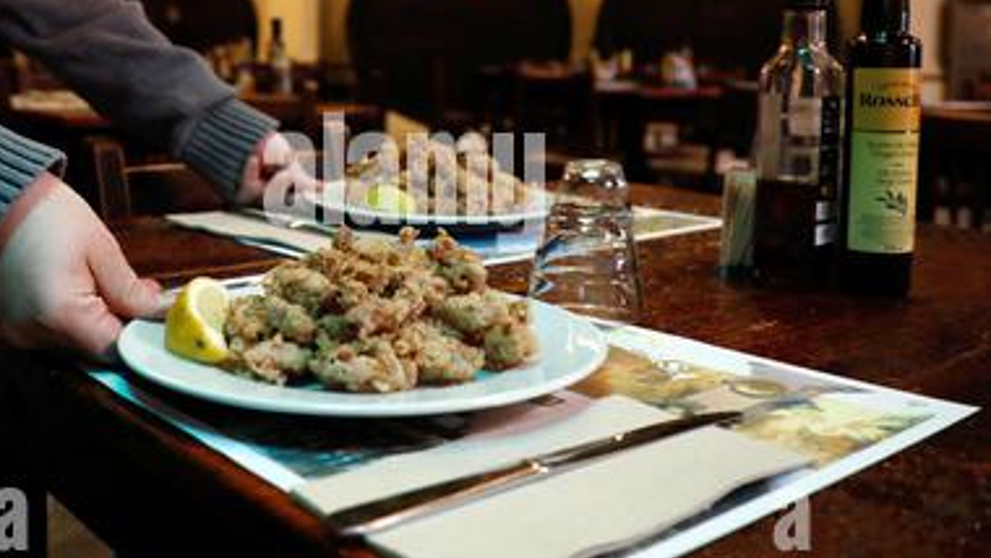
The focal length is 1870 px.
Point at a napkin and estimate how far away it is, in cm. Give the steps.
Pixel: (562, 496)
Endpoints: (311, 507), (807, 460)
Apparent span = sqrt((807 - 311)**2 + (507 - 460)**2) = 498 px
Real span ~ 23.1 cm
Depth = focal length * real span / apparent span = 1870 * 23.1 / 498 = 86.7 cm
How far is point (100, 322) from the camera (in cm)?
104.8
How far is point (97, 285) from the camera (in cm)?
106.7
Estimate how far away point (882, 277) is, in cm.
128.8
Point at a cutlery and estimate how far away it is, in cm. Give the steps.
Pixel: (533, 470)
Endpoints: (329, 522), (809, 397)
Apparent span = sqrt((809 - 329)**2 + (522 - 397)**2) = 496 px
Real span ~ 22.7 cm
Depth = focal length * real span / apparent span = 1870 * 22.7 / 496 = 85.6 cm
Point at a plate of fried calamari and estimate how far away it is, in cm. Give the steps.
Pixel: (366, 335)
Endpoints: (121, 340), (601, 335)
Apparent span = sqrt((601 - 121)**2 + (340 - 335)**2) = 480 px
Real span ~ 25.9 cm
Depth = focal length * real span / apparent span = 1870 * 25.9 / 480 = 100.9 cm
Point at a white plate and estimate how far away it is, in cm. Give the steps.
Pixel: (470, 397)
Endpoints: (136, 371), (606, 355)
Apparent span = sqrt((606 - 136)**2 + (371 - 355)**2) = 470 px
Real span ~ 24.7 cm
Depth = focal length * real span / apparent span = 1870 * 24.7 / 470 = 98.3 cm
